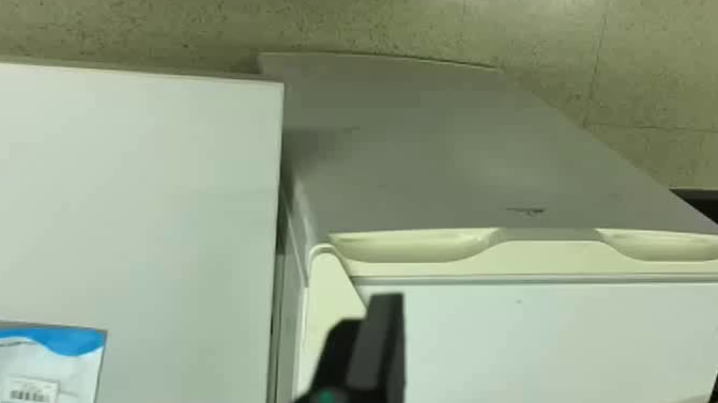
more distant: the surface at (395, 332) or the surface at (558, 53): surface at (558, 53)
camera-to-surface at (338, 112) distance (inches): 46.1
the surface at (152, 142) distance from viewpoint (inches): 32.9
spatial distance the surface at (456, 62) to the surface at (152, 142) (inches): 36.1
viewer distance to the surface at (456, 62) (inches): 64.0
